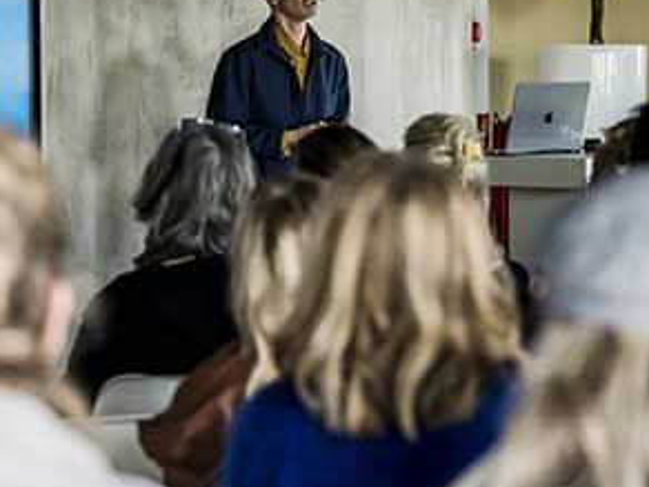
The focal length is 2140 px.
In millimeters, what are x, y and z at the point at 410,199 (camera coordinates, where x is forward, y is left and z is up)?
(2243, -90, 47)

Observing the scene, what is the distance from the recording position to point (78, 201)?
880cm

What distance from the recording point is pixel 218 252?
13.8 feet

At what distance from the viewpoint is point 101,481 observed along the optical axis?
5.41 ft

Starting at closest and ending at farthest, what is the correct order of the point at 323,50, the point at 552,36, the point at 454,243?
the point at 454,243, the point at 323,50, the point at 552,36

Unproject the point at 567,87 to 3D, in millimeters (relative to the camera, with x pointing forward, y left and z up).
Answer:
(8276, -943, 603)

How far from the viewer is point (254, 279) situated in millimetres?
2959

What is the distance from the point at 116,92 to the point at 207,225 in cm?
465

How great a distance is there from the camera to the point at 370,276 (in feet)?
7.47

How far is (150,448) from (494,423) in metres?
0.90

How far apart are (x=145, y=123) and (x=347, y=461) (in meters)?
6.58

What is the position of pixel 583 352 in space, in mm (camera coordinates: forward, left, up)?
(1642, -199, -84)

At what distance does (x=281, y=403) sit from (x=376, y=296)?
0.19 metres

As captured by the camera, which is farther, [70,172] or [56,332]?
[70,172]

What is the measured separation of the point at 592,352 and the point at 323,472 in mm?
756

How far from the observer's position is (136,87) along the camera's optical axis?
880 cm

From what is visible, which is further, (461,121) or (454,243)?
(461,121)

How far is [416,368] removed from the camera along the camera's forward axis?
90.3 inches

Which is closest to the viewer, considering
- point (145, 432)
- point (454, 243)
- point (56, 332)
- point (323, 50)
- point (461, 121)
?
point (56, 332)

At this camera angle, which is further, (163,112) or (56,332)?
(163,112)

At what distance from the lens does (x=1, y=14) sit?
8.67m

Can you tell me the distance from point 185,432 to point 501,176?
17.0 ft

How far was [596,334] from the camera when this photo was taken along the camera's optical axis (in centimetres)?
164
